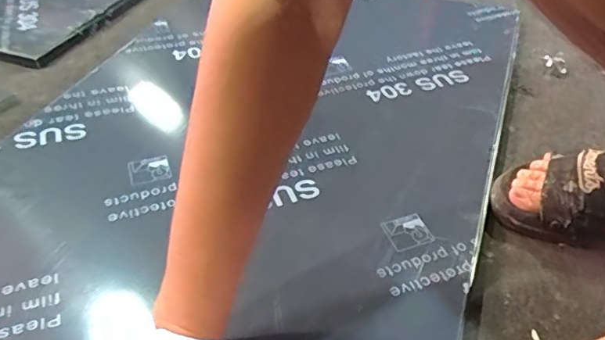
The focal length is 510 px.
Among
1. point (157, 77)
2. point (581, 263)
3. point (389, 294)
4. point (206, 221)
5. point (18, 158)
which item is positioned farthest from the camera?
point (157, 77)

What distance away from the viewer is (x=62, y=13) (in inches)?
35.75

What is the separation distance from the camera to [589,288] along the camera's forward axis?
48.4cm

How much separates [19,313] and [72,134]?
10.37 inches

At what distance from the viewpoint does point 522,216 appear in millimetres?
534

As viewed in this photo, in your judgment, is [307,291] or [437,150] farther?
[437,150]

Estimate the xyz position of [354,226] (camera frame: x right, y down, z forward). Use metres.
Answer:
(0.057, 0.060, 0.533)

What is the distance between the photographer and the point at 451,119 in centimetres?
67.6

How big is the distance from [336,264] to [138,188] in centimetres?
24.0

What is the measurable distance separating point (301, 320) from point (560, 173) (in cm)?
31.8

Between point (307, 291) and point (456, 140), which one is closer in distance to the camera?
point (307, 291)

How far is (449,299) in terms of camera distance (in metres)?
0.453

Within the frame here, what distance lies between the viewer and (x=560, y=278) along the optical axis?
0.491 meters

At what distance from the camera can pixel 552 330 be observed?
0.445 meters

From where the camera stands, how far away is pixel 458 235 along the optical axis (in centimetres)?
51.2

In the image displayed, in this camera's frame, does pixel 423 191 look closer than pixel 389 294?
No

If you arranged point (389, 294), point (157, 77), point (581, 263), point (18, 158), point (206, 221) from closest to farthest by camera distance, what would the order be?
1. point (206, 221)
2. point (389, 294)
3. point (581, 263)
4. point (18, 158)
5. point (157, 77)

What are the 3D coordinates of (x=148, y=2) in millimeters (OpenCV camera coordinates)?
(-268, -292, 972)

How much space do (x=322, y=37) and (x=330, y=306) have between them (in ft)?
0.769

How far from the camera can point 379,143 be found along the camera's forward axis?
0.641m

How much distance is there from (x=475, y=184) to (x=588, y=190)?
0.388 feet

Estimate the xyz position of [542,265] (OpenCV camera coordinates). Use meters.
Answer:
(0.250, 0.099, 0.506)

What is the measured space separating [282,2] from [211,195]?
0.446 feet
